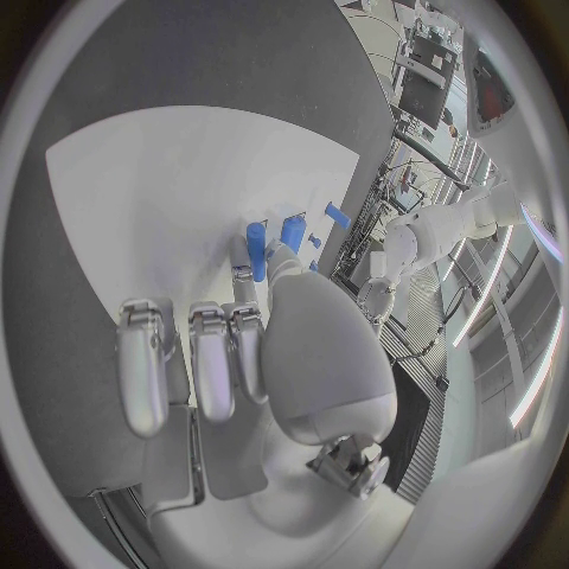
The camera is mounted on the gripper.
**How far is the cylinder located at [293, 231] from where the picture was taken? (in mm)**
150 mm

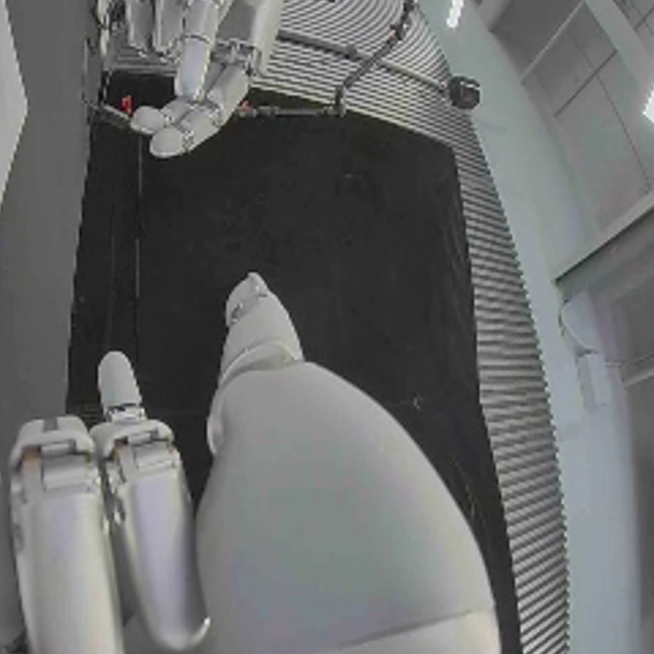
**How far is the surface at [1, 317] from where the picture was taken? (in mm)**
254 mm

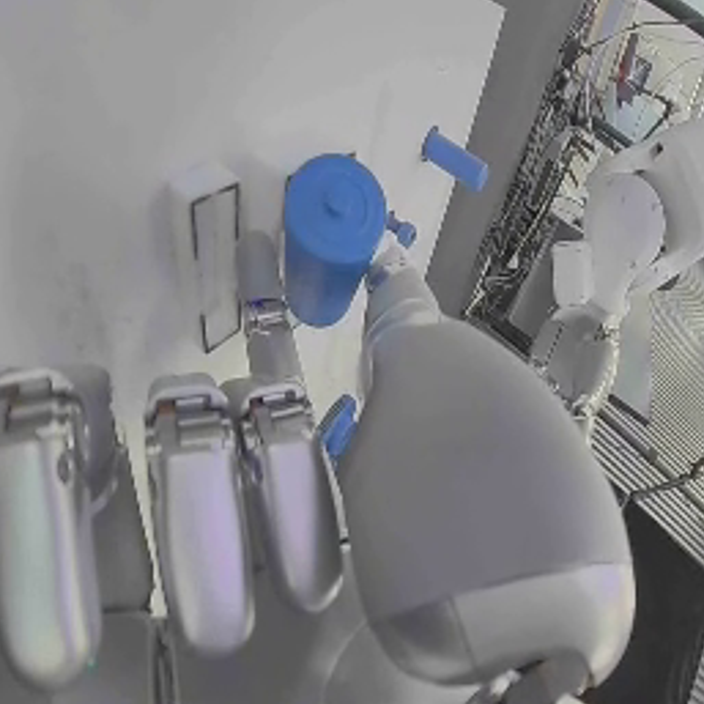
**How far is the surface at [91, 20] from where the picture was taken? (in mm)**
61 mm

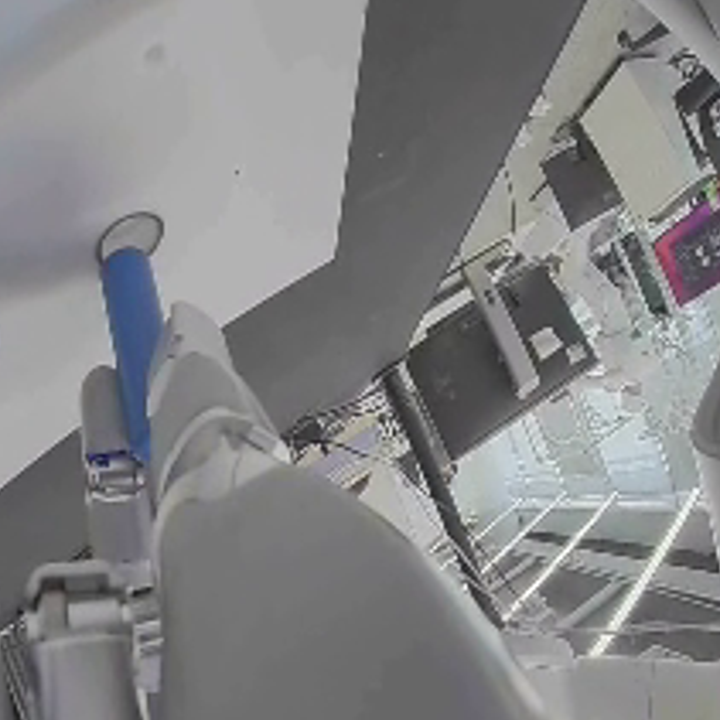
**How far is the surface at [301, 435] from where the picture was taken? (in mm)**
650 mm

